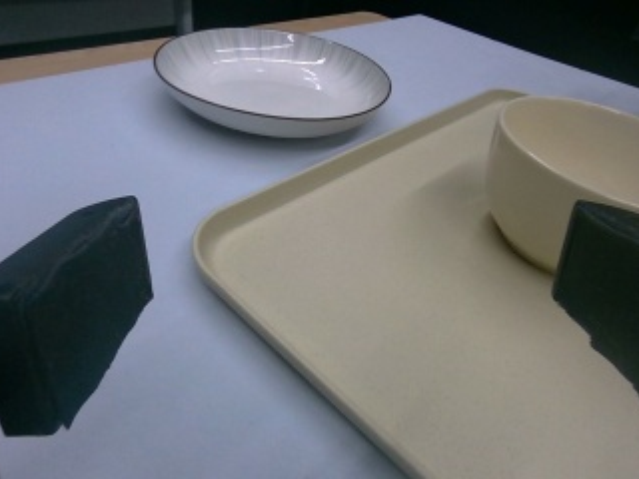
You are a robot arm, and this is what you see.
Tell me the distance from the camera to the bowl near (596, 170). Tell me briefly.
Looks like 27.6 cm.
quick check: the spot at (124, 130) or the spot at (518, 294) closer to cam? Tell me briefly.
The spot at (518, 294) is closer to the camera.
Let me know the depth of the spot at (192, 412). Tell me briefly.
Approximately 15.5 cm.
For this image, determine the depth of the spot at (26, 200). Tell me briefly.
The depth is 22.6 cm.
What's the extra depth of the spot at (374, 80) beyond the spot at (482, 244)? Tell me briefly.
Around 10.9 cm deeper.
Where along the depth axis is the spot at (342, 286), counting from the camera? Tell me briefly.
That's 21.0 cm.
